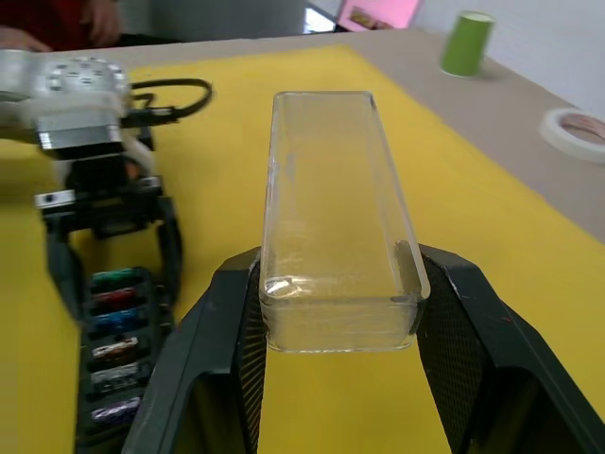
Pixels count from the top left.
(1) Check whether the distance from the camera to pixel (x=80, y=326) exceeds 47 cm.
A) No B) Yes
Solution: A
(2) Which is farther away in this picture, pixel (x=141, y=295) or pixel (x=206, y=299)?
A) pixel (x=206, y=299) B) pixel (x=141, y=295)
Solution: B
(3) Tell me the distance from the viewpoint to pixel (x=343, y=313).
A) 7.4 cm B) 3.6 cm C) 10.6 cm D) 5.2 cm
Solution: A
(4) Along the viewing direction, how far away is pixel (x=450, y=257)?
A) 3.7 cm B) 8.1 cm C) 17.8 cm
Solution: B
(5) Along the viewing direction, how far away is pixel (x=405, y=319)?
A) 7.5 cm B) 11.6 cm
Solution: A
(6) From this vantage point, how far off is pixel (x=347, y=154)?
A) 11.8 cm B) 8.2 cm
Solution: A
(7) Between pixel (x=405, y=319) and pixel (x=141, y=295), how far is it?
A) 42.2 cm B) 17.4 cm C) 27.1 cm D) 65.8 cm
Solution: B
